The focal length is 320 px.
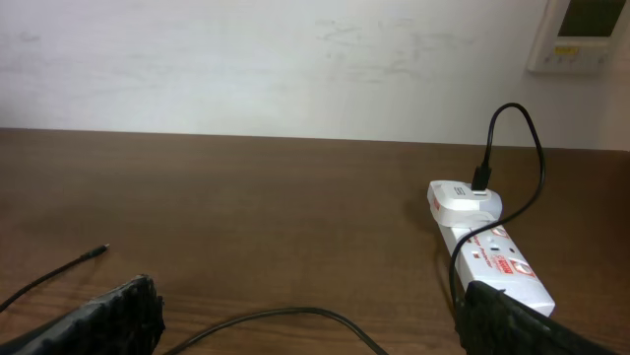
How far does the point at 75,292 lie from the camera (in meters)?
0.30

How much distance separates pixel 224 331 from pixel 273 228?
0.462 ft

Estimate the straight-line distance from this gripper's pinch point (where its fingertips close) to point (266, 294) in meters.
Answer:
0.23

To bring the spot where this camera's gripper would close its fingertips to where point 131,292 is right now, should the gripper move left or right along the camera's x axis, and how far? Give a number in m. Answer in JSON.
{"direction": "left", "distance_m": 0.046}

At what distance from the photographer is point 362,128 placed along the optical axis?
2.004ft

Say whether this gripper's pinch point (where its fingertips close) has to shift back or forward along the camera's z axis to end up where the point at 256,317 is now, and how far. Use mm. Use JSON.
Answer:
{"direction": "forward", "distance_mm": 186}

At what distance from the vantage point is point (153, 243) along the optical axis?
0.36m

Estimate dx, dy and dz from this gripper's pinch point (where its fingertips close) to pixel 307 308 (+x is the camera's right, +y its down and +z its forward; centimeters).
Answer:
(-0.4, 8.5, 19.5)

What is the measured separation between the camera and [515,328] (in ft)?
0.23

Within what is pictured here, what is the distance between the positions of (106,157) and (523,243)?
0.64 m

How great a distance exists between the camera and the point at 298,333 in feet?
0.88

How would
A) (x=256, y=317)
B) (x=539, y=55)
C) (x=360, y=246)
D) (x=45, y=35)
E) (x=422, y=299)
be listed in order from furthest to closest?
(x=45, y=35), (x=539, y=55), (x=360, y=246), (x=422, y=299), (x=256, y=317)

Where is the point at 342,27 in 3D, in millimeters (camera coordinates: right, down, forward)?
(49, -247, 527)

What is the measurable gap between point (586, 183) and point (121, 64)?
2.655 feet

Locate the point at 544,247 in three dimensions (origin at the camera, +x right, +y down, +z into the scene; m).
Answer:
(0.268, 0.081, 0.365)

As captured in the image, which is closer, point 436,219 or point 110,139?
point 436,219

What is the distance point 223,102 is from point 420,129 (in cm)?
37.5

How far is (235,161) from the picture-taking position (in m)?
0.54

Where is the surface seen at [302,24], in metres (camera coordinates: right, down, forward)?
(-0.016, -0.252, 0.528)

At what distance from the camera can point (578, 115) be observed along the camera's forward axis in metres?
0.57

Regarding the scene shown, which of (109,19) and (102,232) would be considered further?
(109,19)

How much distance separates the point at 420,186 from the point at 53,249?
1.545ft

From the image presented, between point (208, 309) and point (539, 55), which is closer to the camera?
point (208, 309)

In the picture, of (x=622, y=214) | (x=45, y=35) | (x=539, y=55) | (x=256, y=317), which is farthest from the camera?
(x=45, y=35)

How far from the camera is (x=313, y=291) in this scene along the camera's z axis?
12.07 inches

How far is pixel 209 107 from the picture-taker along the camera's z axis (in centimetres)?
60.9

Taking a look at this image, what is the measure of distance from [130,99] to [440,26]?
22.59 inches
